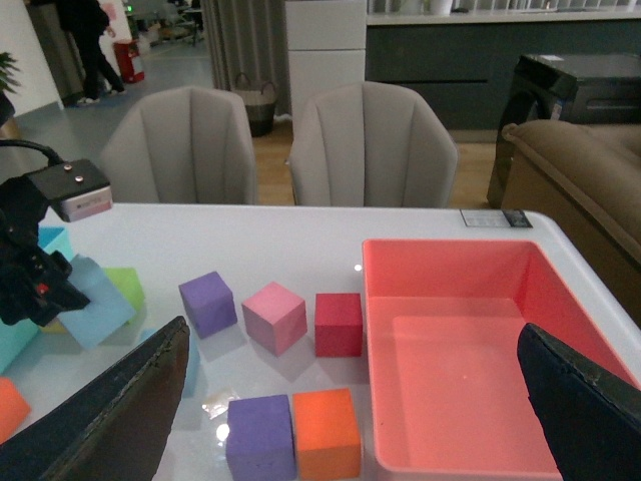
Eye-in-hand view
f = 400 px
1. depth of the surface at 357,106 relative to the surface at 269,400, how much more
Answer in metres.
0.618
2. Can you tell how far the surface at 361,352 is from the camera, in metres?
0.530
3. i need the depth for the surface at 245,414
Answer in metres.
0.397
